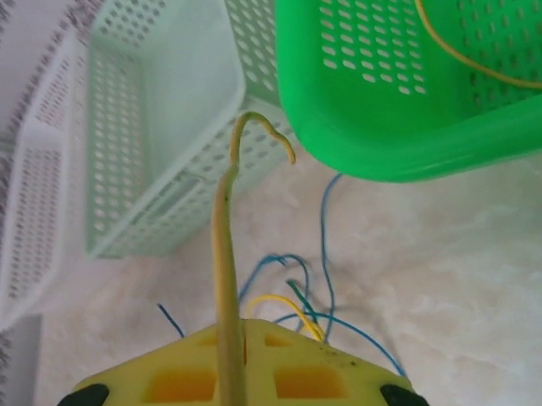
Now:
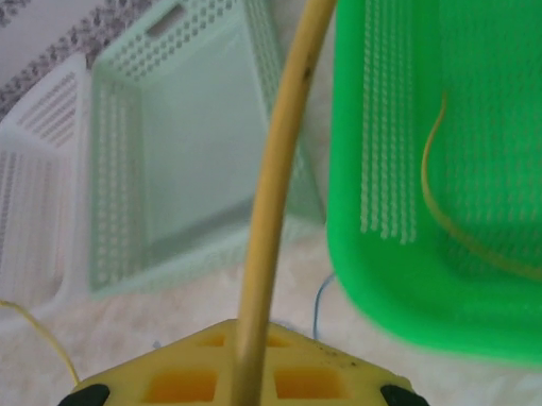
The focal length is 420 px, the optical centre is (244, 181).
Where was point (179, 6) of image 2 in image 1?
out of view
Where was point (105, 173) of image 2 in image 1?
[102, 136]
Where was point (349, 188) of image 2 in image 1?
[301, 14]
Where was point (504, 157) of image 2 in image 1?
out of view
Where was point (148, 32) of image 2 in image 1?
out of view
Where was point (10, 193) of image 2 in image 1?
[36, 188]
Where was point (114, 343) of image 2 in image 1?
[134, 319]
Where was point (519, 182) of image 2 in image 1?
out of view
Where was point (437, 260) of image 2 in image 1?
[461, 113]
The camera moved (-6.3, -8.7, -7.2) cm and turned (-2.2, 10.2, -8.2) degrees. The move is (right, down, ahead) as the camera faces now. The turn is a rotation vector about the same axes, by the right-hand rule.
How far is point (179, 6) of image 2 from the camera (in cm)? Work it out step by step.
Match in image 1: out of view, so can't triangulate
Depth by eye ≈ 51.2 cm
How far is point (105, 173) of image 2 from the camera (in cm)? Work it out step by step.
Match in image 1: (102, 136)
Lens distortion: small
With the camera's turn undone = (102, 136) rotated by (2.2, -10.2, 8.2) degrees = (22, 88)
Disparity in y = 88 - 173 = -85 px
Pixels from centre = 88 - 181 = -93 px
Depth = (focal length · move down - pixels from centre · move ahead) / disparity = (420 · (-8.7) - (-93) · (-7.2)) / (-85) = (-3654 - 669.6) / (-85) = -4323.6 / (-85) = 50.9 cm
